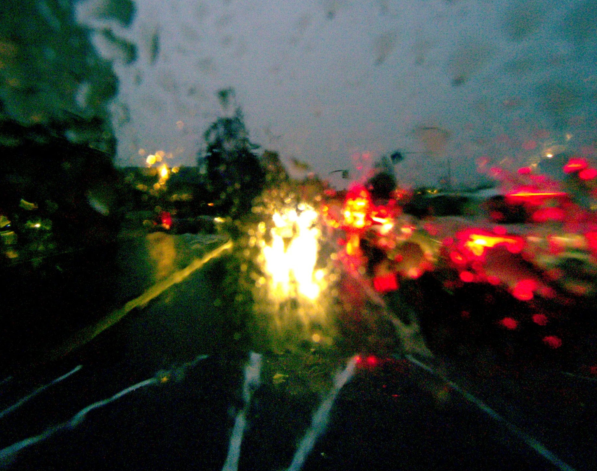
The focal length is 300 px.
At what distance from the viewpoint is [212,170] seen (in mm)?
33669

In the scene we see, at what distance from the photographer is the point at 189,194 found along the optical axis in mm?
38349

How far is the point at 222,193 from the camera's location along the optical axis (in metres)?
30.4

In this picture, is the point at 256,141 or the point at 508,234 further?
the point at 256,141

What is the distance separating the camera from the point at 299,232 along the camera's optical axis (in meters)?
16.0

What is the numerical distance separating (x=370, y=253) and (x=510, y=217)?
5199mm

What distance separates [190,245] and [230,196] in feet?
69.6

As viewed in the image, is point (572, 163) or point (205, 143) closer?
point (572, 163)

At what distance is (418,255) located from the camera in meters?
5.89

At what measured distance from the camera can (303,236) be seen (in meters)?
16.0

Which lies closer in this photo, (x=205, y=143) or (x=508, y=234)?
(x=508, y=234)

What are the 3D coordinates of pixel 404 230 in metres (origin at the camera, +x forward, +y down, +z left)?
(6.82, -0.12, -2.20)

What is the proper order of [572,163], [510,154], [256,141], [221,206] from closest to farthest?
1. [572,163]
2. [221,206]
3. [256,141]
4. [510,154]

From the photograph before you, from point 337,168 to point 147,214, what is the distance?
28895 mm

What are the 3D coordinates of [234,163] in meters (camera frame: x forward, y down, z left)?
(30.06, -7.52, 6.89)

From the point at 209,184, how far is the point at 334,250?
2476 centimetres

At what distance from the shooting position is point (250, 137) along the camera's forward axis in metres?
32.7

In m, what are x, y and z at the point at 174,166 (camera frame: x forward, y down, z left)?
(55.80, -13.80, 25.15)

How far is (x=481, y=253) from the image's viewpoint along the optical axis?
4.25 m

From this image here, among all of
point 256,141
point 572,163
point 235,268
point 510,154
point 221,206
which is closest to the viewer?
point 572,163

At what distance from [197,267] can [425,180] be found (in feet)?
88.7

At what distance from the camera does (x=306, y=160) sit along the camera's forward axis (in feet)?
135

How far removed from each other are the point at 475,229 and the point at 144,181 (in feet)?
190
